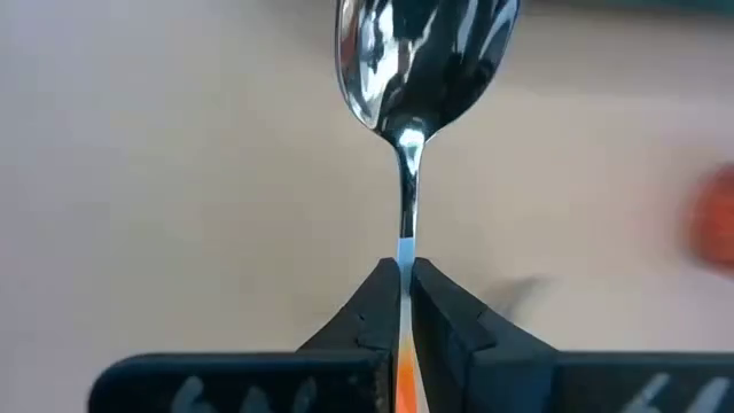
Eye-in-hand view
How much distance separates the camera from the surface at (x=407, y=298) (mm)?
about 94 millimetres
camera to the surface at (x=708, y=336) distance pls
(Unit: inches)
about 8.6 inches
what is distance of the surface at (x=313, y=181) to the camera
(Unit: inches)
about 5.9 inches
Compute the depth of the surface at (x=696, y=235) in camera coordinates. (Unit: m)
about 0.197 metres
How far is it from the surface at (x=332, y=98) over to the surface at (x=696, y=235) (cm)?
about 20.6 centimetres
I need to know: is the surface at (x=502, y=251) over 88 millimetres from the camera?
yes
